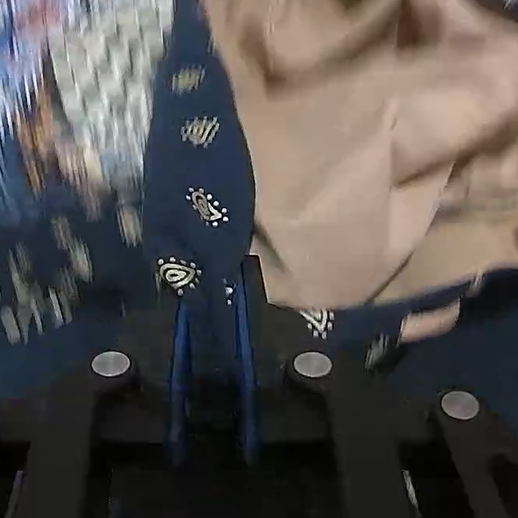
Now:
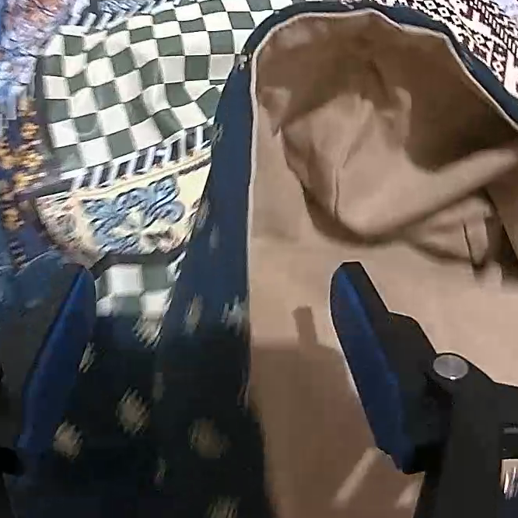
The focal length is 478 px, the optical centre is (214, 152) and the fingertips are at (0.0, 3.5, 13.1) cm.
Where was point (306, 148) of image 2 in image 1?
[247, 33]
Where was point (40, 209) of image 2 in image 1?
[59, 165]
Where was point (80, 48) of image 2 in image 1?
[78, 40]
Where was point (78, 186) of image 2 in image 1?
[89, 143]
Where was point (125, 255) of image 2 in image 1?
[130, 192]
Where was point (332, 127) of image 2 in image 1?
[261, 10]
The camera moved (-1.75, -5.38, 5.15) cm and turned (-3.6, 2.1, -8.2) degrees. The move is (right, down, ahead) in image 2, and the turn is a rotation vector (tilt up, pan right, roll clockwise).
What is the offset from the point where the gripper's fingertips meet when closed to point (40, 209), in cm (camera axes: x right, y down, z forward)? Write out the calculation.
In image 1: (59, 165)
Lens distortion: small
With the camera's turn undone = (59, 165) rotated by (3.6, -2.1, 8.2) degrees = (41, 111)
Parallax in y = 111 − 209 = -98 px
Pixels from centre = 111 − 152 = -41 px
Depth = (focal length × move down − pixels from centre × move ahead) / parallax = (478 × (-5.38) − (-41) × 5.15) / (-98) = (-2571.64 − (-211.15)) / (-98) = -2360.49 / (-98) = 24.1 cm
Right of the camera ≈ -9.2 cm
Down from the camera ≈ 3.0 cm
Offset = (right, down, depth) − fingertips = (-9.2, 3.0, 24.1) − (0.0, 3.5, 13.1) = (-9.2, -0.5, 11.0) cm
Would closing now pinch that exact spot? no
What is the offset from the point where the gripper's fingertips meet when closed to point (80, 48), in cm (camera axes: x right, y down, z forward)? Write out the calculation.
In image 1: (78, 40)
Lens distortion: small
With the camera's turn undone = (78, 40) rotated by (3.6, -2.1, 8.2) degrees = (76, -14)
Parallax in y = -14 − 48 = -62 px
Pixels from centre = -14 − 152 = -166 px
Depth = (focal length × move down − pixels from centre × move ahead) / parallax = (478 × (-5.38) − (-166) × 5.15) / (-62) = (-2571.64 − (-854.9)) / (-62) = -1716.74 / (-62) = 27.7 cm
Right of the camera ≈ -8.1 cm
Down from the camera ≈ -6.3 cm
Offset = (right, down, depth) − fingertips = (-8.1, -6.3, 27.7) − (0.0, 3.5, 13.1) = (-8.1, -9.8, 14.6) cm
Would closing now pinch that exact spot? no
